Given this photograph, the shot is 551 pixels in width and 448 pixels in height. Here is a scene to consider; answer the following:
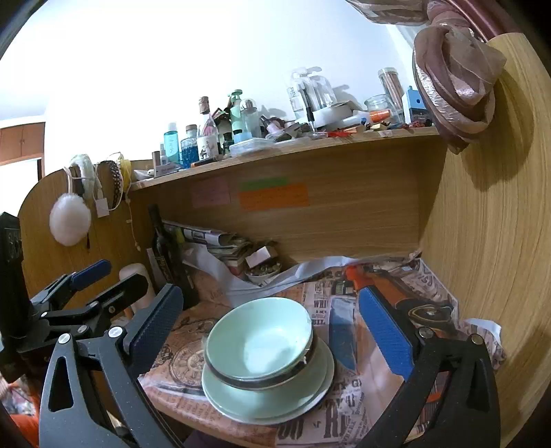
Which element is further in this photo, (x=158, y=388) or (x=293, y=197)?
(x=293, y=197)

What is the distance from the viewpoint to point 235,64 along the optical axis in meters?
0.52

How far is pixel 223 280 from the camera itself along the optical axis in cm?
54.4

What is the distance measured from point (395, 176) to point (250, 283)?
480mm

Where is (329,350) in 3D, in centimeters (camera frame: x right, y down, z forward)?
(9.0, 18.3, 27.1)

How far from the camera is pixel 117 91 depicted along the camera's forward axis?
0.66 meters

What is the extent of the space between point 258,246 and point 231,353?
13.83 inches

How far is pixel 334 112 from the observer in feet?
1.14

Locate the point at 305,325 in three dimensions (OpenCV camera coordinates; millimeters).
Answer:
(47, 124, 248)

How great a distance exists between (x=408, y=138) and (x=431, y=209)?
0.622ft

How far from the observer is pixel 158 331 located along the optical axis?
0.08m

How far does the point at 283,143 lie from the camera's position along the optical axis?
0.34 metres

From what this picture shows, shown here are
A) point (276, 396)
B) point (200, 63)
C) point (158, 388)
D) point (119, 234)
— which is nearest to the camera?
point (276, 396)

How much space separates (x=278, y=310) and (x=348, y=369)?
14.4 cm

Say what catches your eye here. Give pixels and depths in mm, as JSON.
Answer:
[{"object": "plates", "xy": [261, 401], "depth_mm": 208}, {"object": "bowls", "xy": [258, 339], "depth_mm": 291}]

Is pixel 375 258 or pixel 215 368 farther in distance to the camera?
pixel 375 258

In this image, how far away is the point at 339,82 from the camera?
459 millimetres

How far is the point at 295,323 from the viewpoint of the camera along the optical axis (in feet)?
0.90
